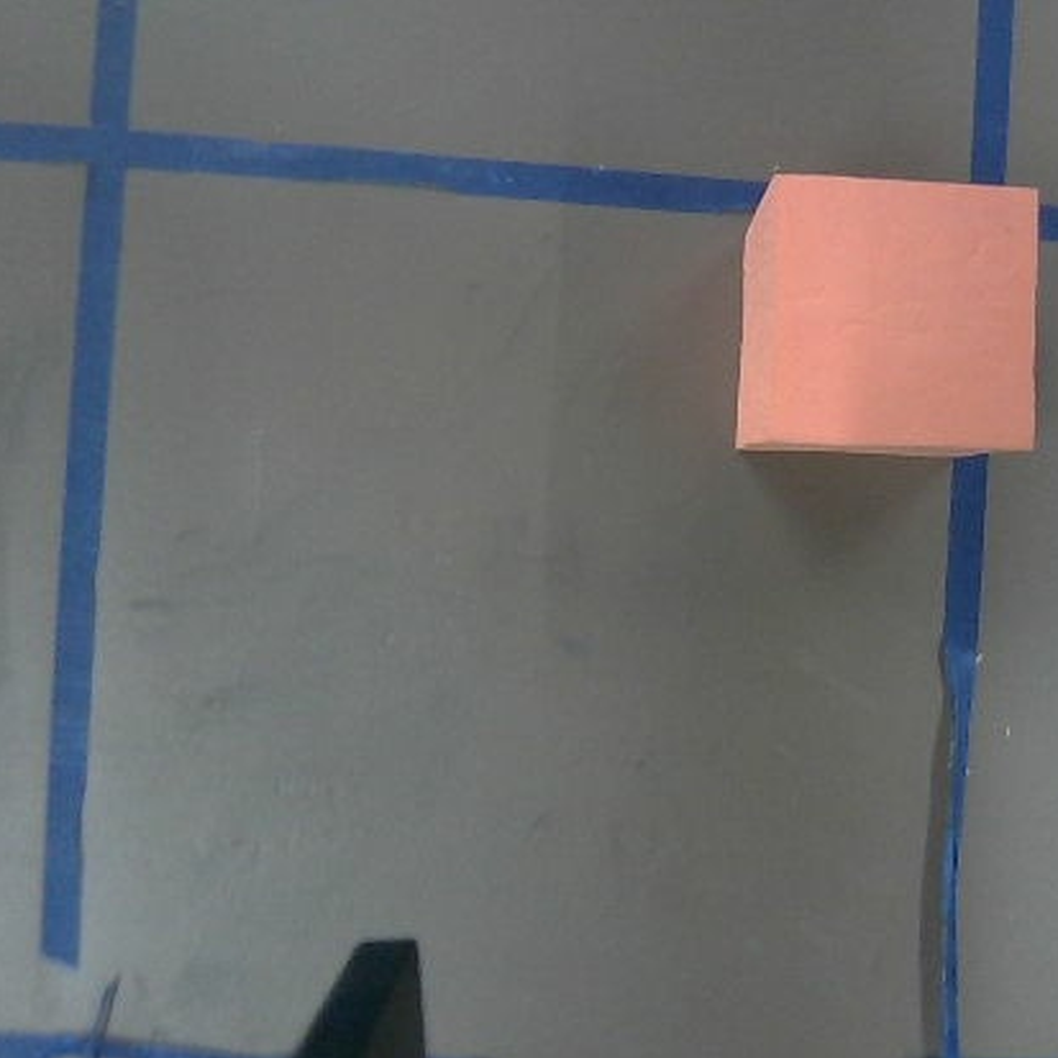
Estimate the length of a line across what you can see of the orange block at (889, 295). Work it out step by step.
True size: about 6.0 cm
Edge pixels: (885, 451), (893, 182)
Apparent size = sqrt((893 - 885)^2 + (451 - 182)^2) = 269 px
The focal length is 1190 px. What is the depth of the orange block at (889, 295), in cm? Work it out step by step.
Distance = focal length * true size / apparent size = 1190 * 6.0 / 269 = 26.5 cm
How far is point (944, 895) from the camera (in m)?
0.33
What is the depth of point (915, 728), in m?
0.33
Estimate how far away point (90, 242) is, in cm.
31.2
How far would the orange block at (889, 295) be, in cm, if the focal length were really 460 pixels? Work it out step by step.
Distance = focal length * true size / apparent size = 460 * 6.0 / 269 = 10.3 cm
